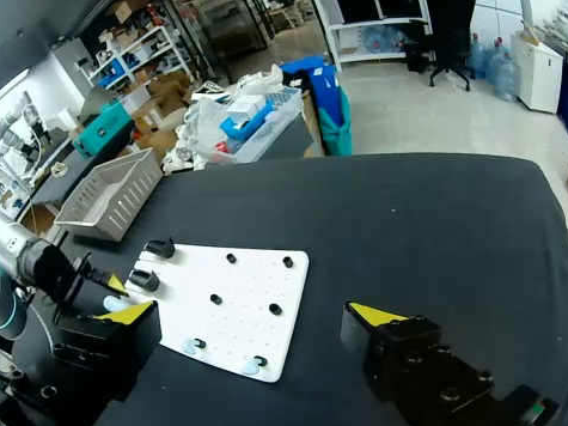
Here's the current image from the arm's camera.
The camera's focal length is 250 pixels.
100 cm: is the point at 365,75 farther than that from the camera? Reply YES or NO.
YES
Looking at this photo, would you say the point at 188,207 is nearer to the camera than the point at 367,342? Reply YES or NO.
NO
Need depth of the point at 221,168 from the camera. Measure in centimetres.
approximately 51.0 cm
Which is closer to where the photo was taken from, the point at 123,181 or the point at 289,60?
the point at 123,181
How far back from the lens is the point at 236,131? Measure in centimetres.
approximately 76.3 cm
